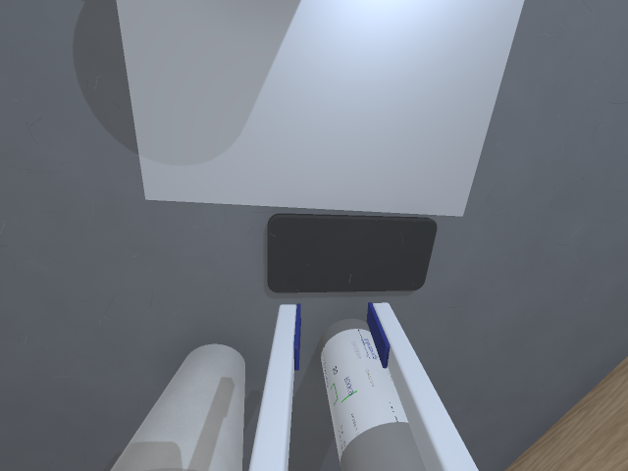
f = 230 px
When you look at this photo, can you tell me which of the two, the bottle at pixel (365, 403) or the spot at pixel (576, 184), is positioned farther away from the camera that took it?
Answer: The spot at pixel (576, 184).
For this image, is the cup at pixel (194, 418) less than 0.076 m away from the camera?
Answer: No.
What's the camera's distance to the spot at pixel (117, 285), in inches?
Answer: 7.7 in.
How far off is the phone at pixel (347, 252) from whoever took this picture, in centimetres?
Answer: 20.3 cm.
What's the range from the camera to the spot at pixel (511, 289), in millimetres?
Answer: 249 mm.
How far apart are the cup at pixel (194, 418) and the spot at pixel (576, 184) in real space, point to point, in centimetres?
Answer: 37.1 cm.
